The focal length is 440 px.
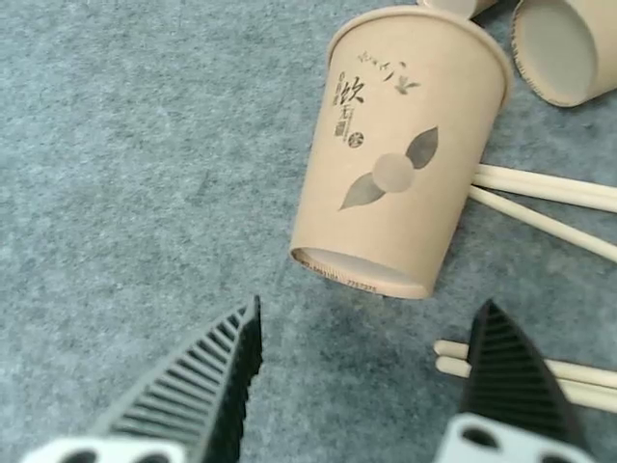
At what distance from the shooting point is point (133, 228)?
18.1cm

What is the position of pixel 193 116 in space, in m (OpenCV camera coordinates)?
(-0.048, -0.050, 0.200)

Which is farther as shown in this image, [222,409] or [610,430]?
[610,430]

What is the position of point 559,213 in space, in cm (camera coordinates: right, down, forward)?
(9.8, -0.5, 16.6)

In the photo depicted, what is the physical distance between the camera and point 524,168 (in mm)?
175

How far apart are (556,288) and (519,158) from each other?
0.176 ft

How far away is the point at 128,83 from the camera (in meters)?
0.209

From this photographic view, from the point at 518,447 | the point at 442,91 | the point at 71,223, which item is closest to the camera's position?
the point at 518,447

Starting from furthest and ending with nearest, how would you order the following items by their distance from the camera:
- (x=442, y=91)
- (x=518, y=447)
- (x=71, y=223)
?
1. (x=71, y=223)
2. (x=442, y=91)
3. (x=518, y=447)

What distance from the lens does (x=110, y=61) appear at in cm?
21.4

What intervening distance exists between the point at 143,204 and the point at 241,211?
42 mm

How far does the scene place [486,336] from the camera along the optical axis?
10.5 cm

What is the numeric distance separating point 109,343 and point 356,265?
0.316ft

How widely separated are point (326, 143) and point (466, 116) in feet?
0.144

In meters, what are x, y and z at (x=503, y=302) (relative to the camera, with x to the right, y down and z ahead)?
(0.073, 0.027, 0.156)

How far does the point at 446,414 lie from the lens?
146 millimetres

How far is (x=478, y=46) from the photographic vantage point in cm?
13.5

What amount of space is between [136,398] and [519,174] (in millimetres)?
153

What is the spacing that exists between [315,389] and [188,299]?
0.058m

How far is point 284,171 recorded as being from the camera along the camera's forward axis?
0.186 metres

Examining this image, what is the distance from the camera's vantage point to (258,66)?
0.683 ft

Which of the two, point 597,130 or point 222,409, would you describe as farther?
point 597,130

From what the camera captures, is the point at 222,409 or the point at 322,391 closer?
the point at 222,409
